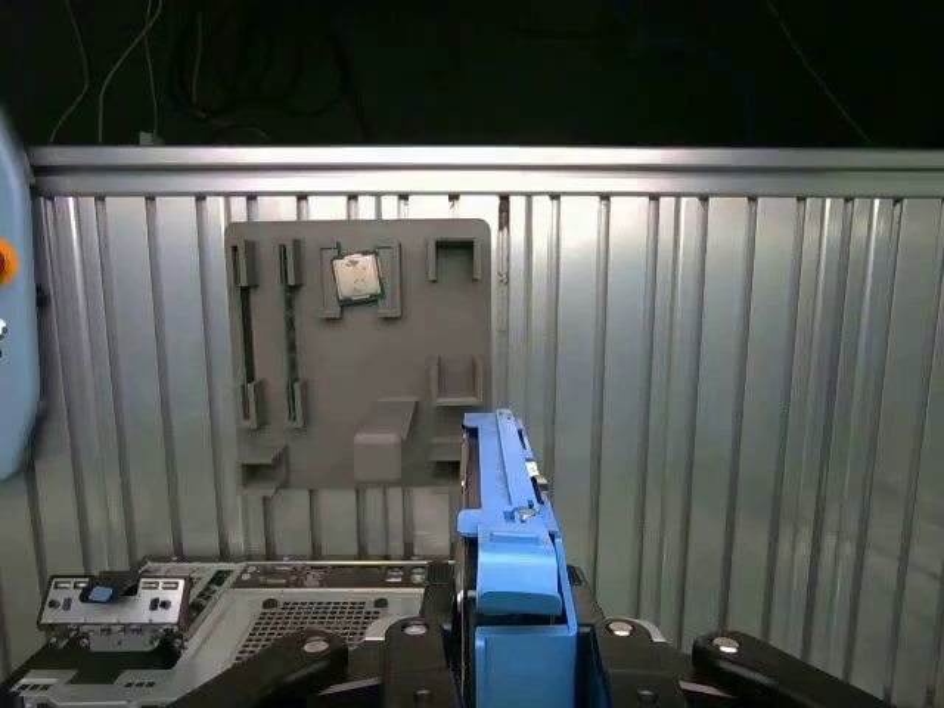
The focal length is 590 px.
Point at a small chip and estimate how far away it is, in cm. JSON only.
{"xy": [359, 280], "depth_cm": 44.7}
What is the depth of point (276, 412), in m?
0.470
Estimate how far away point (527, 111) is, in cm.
121.9
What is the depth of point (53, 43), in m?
1.194
